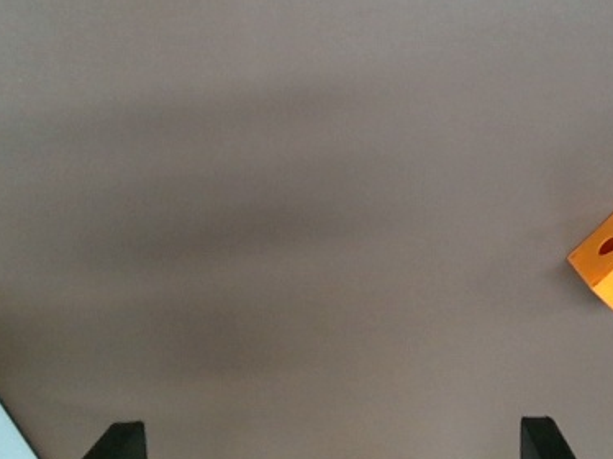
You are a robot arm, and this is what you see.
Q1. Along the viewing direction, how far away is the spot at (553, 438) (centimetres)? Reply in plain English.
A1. The spot at (553, 438) sits 13.0 centimetres from the camera.

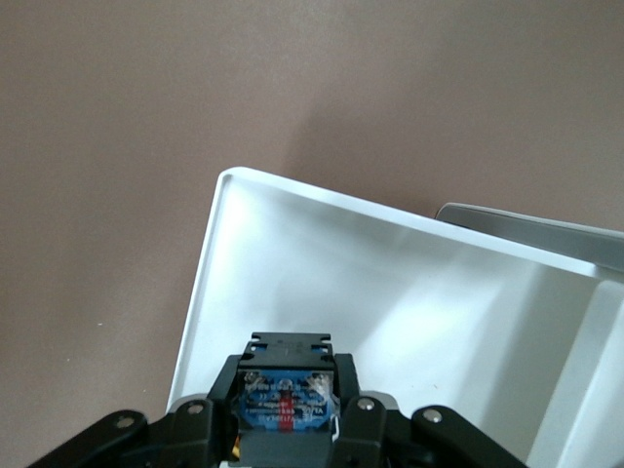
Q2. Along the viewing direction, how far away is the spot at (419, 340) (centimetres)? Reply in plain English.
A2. The spot at (419, 340) sits 20.6 centimetres from the camera.

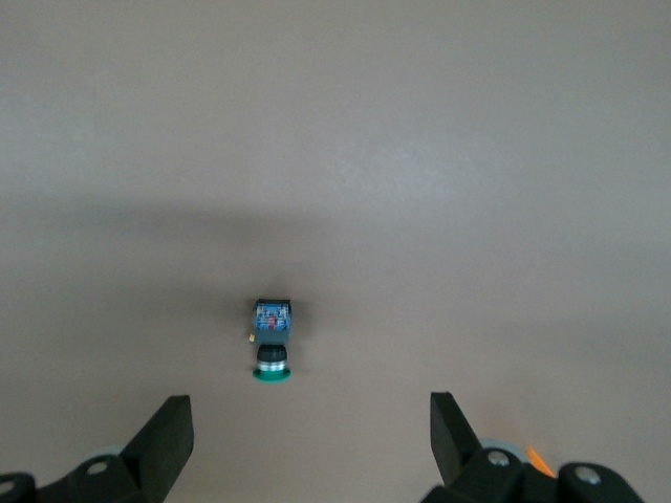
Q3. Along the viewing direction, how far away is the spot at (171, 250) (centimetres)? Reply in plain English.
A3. The spot at (171, 250) sits 39.5 centimetres from the camera.

